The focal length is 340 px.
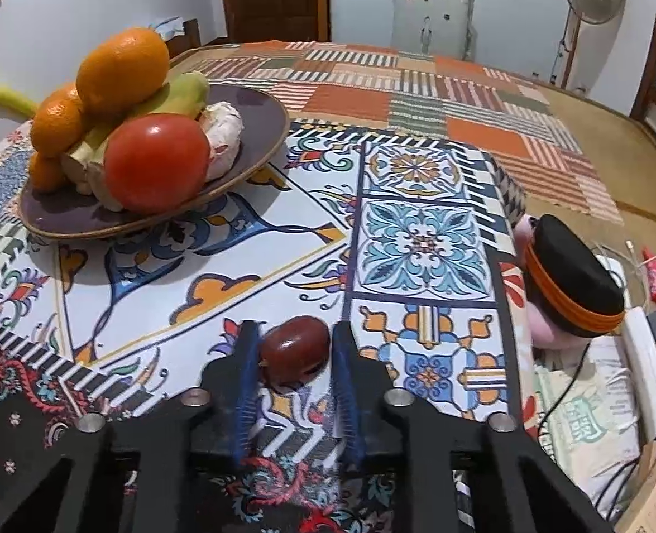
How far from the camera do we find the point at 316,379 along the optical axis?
12.2 cm

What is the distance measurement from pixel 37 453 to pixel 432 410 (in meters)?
0.143

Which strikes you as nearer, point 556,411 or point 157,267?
point 157,267

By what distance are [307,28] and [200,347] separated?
2.715 meters

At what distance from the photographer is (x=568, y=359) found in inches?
11.94

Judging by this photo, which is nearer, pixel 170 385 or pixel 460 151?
pixel 170 385

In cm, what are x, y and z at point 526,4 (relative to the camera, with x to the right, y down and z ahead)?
(116.5, -141.1, 126.4)

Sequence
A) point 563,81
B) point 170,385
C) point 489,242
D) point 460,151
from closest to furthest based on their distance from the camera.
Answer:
point 170,385 < point 489,242 < point 460,151 < point 563,81

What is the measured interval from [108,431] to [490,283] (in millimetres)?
157

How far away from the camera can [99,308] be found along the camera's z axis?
13.4 cm

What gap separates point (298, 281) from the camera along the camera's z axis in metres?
0.152

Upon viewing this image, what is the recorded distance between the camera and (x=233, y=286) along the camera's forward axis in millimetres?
149

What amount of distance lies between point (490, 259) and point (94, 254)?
207 millimetres

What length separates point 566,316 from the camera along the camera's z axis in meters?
0.275

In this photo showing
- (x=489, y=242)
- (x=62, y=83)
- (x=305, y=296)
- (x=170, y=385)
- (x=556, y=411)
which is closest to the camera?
(x=170, y=385)

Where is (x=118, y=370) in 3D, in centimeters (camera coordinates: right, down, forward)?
(-8.3, 4.3, 11.5)

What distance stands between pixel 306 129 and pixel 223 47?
115.9 centimetres

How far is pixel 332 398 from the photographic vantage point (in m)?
0.117

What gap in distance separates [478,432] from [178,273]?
0.452 feet

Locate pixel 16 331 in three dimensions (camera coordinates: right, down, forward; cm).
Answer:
(-15.5, 3.6, 11.9)

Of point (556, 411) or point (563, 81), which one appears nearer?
point (556, 411)

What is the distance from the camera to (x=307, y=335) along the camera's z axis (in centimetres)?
11.9

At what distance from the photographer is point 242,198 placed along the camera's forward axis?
0.188 m
